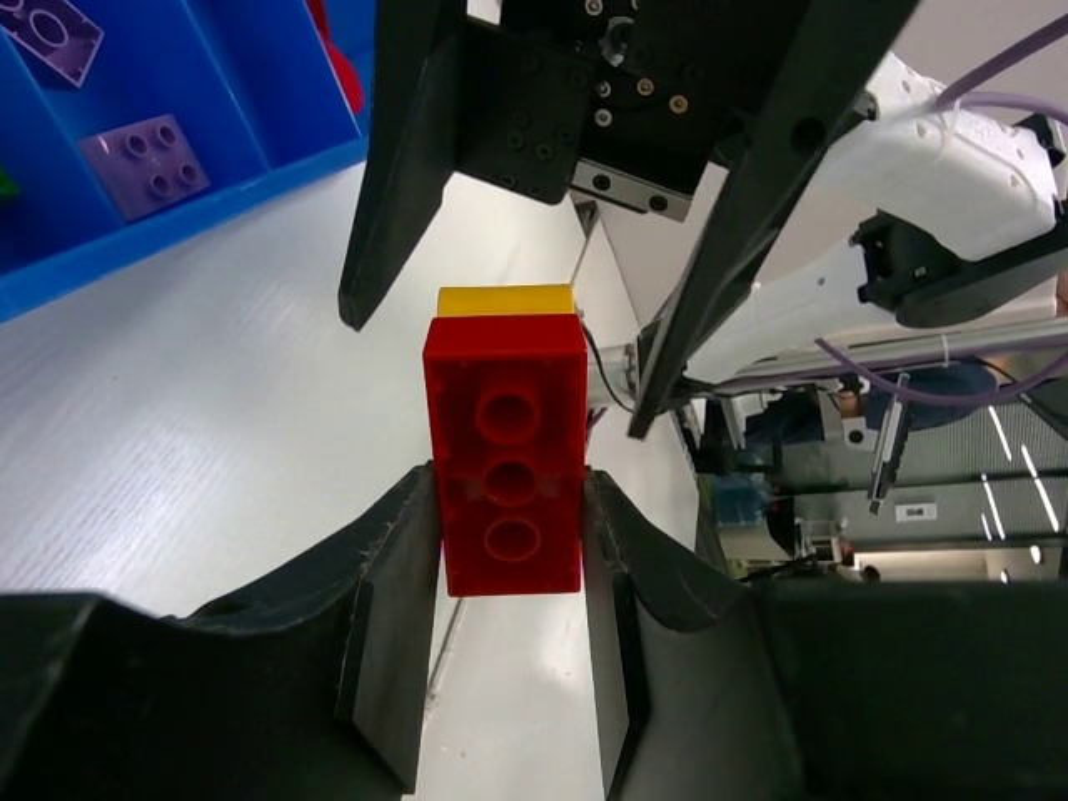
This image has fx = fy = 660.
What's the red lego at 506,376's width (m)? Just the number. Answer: 0.032
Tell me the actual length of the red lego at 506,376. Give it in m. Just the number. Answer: 0.065
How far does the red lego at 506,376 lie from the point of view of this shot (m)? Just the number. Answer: 0.130
